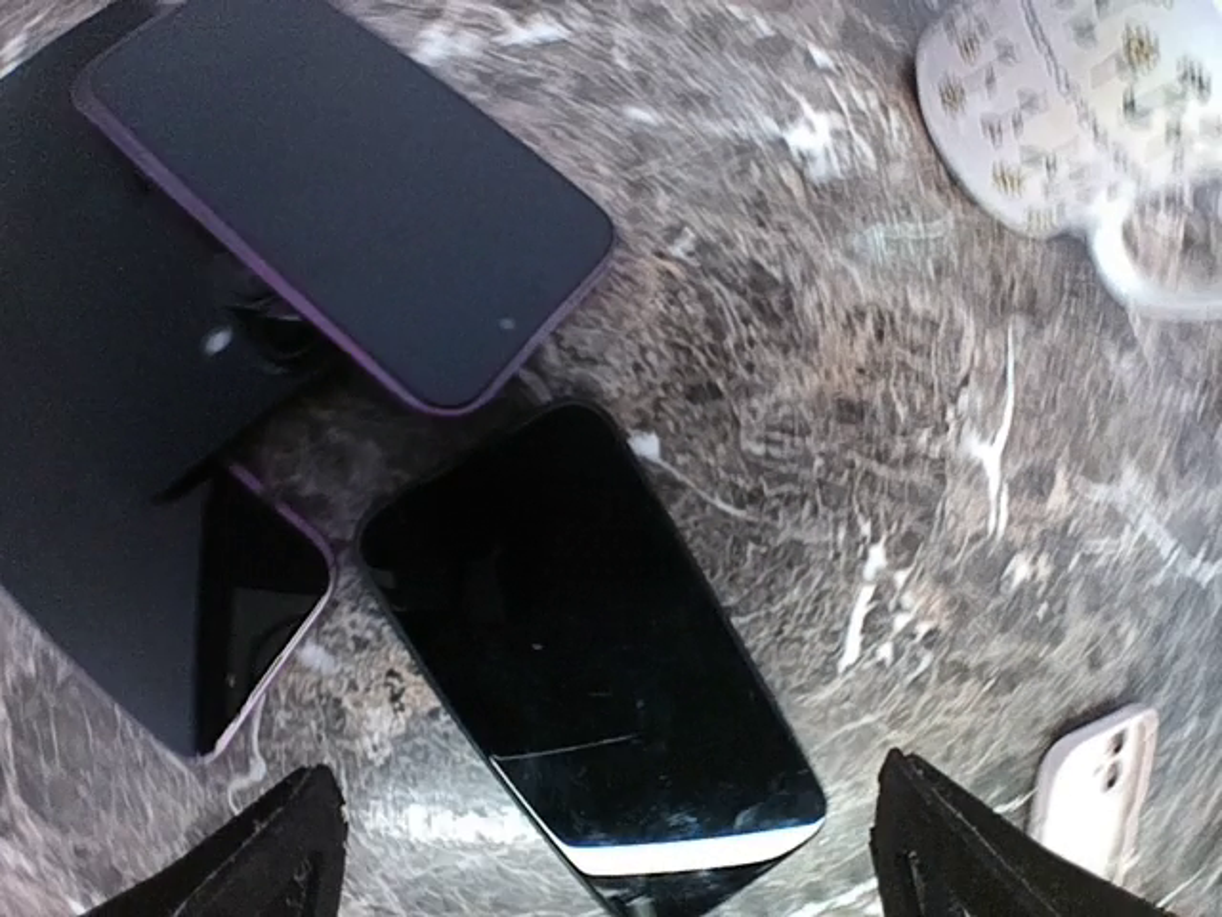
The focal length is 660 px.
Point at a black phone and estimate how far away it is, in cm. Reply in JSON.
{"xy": [541, 583], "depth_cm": 15.7}
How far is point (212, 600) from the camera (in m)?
0.14
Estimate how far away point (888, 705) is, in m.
0.18
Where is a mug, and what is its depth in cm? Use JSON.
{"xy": [1072, 109], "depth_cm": 13.0}
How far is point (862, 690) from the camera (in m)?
0.18
